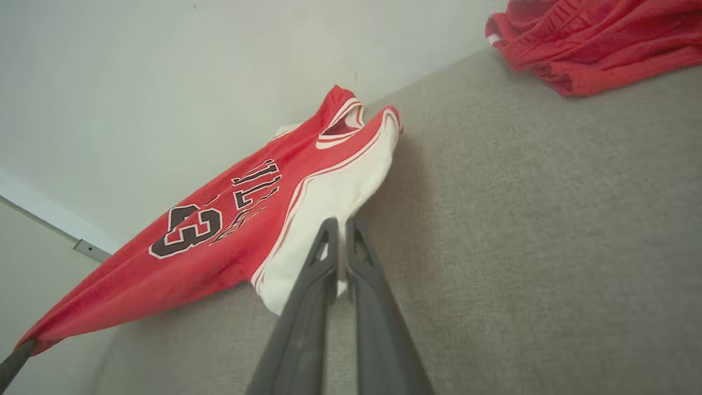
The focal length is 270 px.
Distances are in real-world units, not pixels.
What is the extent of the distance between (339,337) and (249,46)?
51.4 centimetres

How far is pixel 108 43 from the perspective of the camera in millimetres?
484

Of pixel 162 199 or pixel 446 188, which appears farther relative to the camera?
pixel 162 199

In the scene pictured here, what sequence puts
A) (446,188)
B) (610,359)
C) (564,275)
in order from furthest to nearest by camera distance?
(446,188) → (564,275) → (610,359)

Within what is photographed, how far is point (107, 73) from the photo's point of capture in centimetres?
52.8

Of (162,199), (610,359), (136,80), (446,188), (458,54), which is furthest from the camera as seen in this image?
(162,199)

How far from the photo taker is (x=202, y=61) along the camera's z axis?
0.492m

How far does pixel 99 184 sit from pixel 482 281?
3.372 ft

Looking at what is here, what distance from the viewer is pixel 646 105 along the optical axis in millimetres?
144

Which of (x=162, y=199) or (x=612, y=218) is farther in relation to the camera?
(x=162, y=199)

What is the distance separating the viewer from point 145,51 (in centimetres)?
49.0

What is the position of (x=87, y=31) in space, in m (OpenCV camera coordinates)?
(-0.492, -0.351, 0.472)

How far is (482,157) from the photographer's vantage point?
18.4cm

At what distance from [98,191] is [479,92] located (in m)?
1.038

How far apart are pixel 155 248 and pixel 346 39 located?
41.8 centimetres

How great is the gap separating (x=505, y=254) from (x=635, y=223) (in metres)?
0.056

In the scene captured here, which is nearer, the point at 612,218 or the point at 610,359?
the point at 610,359

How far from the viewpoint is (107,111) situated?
59.1 centimetres

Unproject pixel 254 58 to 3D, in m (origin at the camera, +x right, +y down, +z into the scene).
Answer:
(-0.173, -0.289, 0.480)

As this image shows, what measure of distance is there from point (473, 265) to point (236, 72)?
0.543 m

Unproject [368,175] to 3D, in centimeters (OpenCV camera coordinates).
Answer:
(1.0, -2.6, 15.7)

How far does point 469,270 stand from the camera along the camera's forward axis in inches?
5.68

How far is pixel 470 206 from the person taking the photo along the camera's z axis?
0.545 ft
